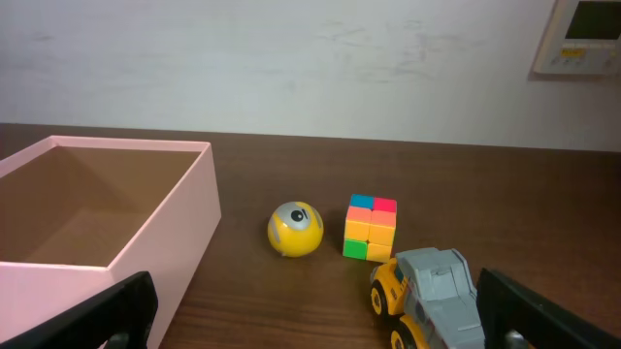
If you stretched a string from the yellow ball near (295,230) straight to the coloured cube near (370,226), how long would it be? -> 7.4 centimetres
Now determine: the coloured cube near (370,226) or the panel near (580,36), which is farther from the camera? -> the panel
Does the yellow ball near (295,230) measure less than 4 centimetres from side to side? Answer yes or no. -> no
For this image, determine the depth of the yellow ball near (295,230). -> 30.4 centimetres
